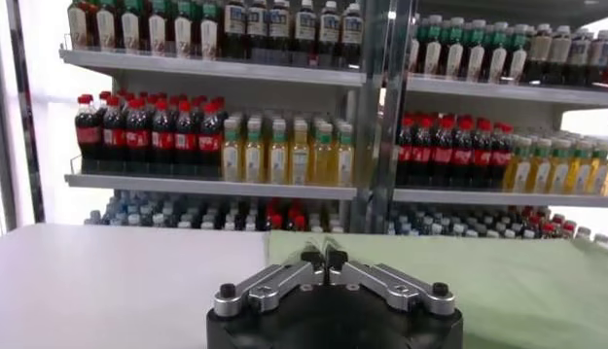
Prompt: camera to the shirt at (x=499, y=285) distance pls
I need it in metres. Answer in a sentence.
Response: The estimated depth of the shirt at (x=499, y=285) from the camera is 0.381 metres.

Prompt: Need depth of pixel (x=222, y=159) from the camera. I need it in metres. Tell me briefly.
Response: The distance between the lens and pixel (x=222, y=159) is 1.010 metres.

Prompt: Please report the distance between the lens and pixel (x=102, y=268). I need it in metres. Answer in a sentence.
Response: As far as I can tell, pixel (x=102, y=268) is 0.357 metres from the camera.

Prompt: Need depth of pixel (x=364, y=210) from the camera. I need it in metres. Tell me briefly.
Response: The camera is separated from pixel (x=364, y=210) by 1.002 metres.

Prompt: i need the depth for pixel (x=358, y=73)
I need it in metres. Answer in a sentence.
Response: In this image, the depth of pixel (x=358, y=73) is roughly 0.975 metres.

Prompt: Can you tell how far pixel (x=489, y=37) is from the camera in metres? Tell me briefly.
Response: The scene depth at pixel (x=489, y=37) is 1.036 metres.

